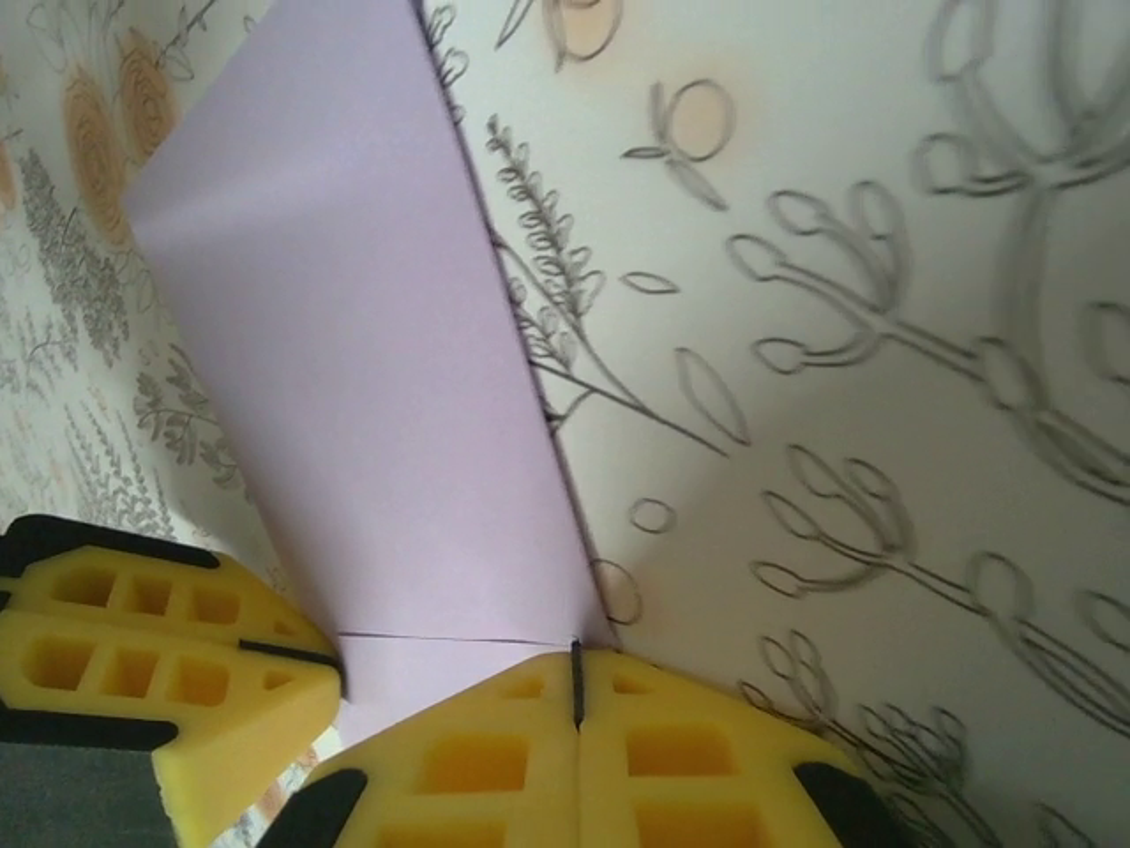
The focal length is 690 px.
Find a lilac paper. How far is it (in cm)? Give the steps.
Position in the image: (311, 234)
Opposite edges: (247, 41), (445, 636)
Span in pixels = sqrt((445 - 247)^2 + (636 - 41)^2) = 627 px
Physical span: about 10.3 cm
Depth = focal length * physical span / span in pixels = 690 * 10.3 / 627 = 11.3 cm
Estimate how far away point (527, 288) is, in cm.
8.3
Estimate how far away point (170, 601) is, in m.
0.141
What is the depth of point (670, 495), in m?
0.077
